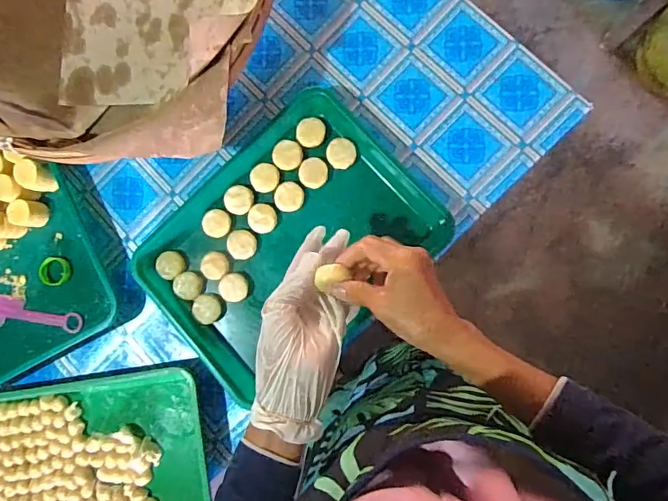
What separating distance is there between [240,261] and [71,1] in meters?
0.394

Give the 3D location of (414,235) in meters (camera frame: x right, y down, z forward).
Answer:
(0.104, -0.020, 0.637)

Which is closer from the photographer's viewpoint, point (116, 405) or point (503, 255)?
point (116, 405)

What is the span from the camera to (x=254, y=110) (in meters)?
0.671

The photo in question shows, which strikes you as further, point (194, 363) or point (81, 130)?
point (194, 363)

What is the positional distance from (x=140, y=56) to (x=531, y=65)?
1.635ft

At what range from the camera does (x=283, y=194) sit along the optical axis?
64.6cm

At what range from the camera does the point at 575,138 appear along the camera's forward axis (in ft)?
4.280

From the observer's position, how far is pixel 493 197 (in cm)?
63.6

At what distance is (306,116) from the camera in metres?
0.647

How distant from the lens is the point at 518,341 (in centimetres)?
120.2

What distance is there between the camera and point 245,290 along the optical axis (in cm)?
65.0

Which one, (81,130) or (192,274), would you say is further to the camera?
(192,274)

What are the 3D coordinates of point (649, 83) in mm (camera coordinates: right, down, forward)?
(795, -424, 1275)

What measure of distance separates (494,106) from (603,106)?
2.801ft

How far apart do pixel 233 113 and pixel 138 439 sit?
0.482 metres

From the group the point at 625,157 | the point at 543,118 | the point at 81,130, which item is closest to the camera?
the point at 81,130

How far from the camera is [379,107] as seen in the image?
656mm

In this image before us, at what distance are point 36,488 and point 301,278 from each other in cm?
54.0

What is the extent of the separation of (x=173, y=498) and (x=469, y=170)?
0.601 m

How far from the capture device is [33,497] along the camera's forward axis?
2.150 ft

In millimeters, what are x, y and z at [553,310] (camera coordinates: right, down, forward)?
(587, 161, 1331)

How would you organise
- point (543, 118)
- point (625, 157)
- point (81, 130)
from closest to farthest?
1. point (81, 130)
2. point (543, 118)
3. point (625, 157)
